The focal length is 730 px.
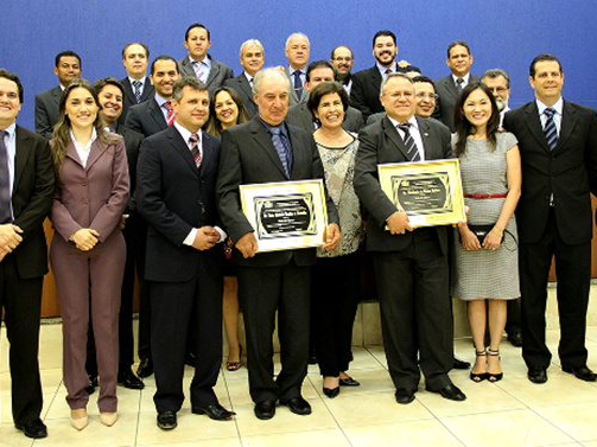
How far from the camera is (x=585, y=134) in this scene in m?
4.20

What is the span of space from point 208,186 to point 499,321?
1.88m

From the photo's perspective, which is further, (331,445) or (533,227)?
(533,227)

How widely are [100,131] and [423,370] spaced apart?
218 centimetres

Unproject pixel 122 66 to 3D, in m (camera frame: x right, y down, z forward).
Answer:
(-1.70, -1.51, 7.07)

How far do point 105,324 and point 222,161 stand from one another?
1.03 metres

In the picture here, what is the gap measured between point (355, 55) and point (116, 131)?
3551 millimetres

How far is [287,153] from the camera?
381cm

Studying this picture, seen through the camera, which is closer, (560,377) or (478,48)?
(560,377)

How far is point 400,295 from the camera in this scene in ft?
13.1

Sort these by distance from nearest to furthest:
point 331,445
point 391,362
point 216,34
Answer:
point 331,445 < point 391,362 < point 216,34

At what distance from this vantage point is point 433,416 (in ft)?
12.0

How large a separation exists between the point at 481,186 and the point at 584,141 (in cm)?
69

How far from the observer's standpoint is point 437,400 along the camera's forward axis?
3.93 meters

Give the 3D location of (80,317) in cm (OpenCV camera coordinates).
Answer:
(-110, 47, 369)

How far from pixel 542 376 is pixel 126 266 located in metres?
2.55

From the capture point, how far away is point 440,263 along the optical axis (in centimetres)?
400

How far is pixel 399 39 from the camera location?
7415 mm

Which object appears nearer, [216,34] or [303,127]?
[303,127]

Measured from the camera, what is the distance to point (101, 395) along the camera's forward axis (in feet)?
12.4

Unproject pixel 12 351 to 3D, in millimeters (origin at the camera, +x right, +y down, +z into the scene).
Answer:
(-1409, 632, 3620)

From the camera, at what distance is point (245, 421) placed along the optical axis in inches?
146

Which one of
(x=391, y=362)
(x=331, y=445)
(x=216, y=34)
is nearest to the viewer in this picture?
(x=331, y=445)
